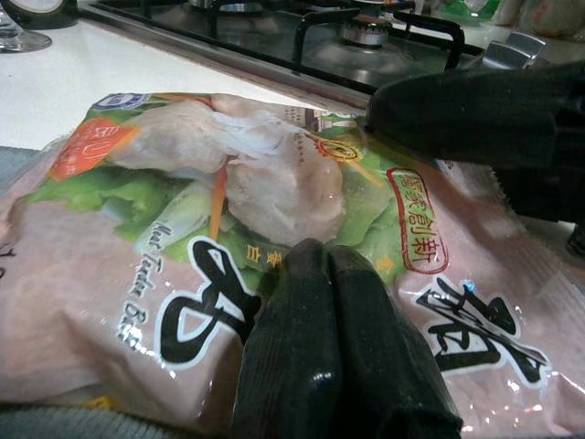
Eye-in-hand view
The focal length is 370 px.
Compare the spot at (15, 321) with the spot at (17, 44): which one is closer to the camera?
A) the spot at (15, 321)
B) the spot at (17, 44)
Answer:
A
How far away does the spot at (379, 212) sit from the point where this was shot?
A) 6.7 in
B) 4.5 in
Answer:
B
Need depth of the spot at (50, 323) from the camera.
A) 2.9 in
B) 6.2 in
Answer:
A
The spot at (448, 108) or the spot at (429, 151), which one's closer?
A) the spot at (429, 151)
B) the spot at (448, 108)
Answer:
B
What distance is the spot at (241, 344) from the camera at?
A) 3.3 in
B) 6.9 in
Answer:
A
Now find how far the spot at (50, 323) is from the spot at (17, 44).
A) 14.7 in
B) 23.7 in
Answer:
A
